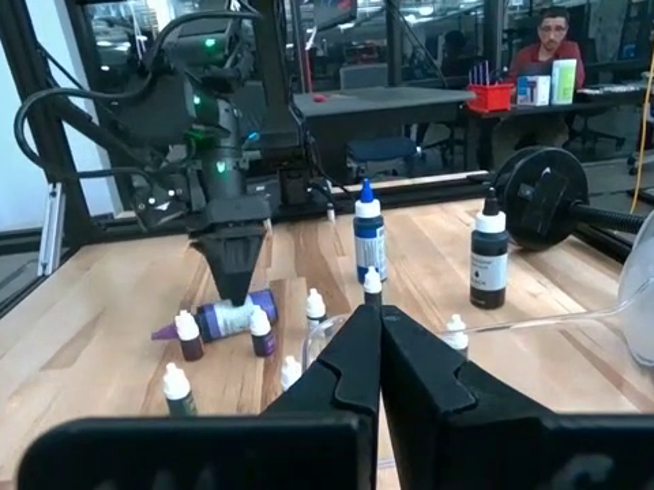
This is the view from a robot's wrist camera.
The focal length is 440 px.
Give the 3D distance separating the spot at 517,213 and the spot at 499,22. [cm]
About 333.3 cm.
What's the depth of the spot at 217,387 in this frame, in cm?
About 37.4 cm.
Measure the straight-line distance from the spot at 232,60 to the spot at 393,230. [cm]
About 35.0 cm.
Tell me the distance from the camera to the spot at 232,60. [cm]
About 41.7 cm.
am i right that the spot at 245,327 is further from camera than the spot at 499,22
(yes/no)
No.
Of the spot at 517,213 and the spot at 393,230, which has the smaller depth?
The spot at 517,213.
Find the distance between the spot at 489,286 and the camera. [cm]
About 43.1 cm.
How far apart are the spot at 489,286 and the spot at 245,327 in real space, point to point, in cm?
About 24.4 cm.
